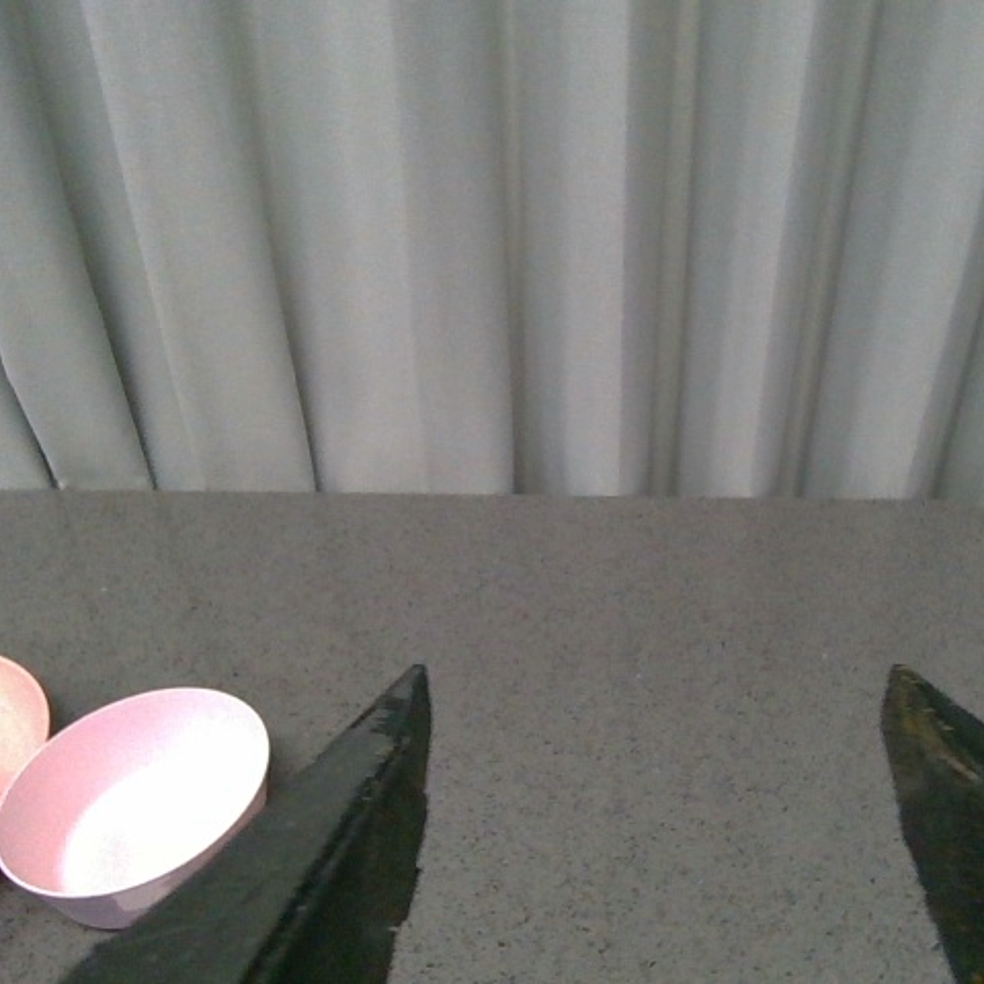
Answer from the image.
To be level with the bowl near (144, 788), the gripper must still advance 22 cm.
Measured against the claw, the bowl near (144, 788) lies left.
